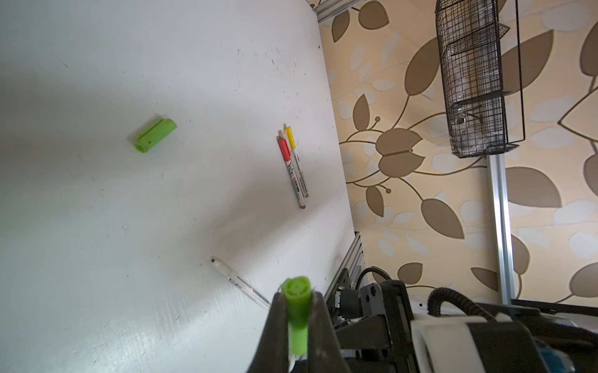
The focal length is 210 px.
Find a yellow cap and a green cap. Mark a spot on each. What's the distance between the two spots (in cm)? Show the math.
Yellow cap: pixel (287, 130), depth: about 40.0 cm
Green cap: pixel (296, 288), depth: about 8.6 cm
Offset across the image: about 14.1 cm
Depth offset = 40.0 - 8.6 = 31.4 cm
Total distance = sqrt(offset across the image^2 + depth offset^2) = sqrt(14.1^2 + 31.4^2) = 34.4 cm
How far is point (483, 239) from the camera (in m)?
0.602
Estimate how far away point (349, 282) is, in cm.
58.8
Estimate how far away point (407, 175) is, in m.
0.663
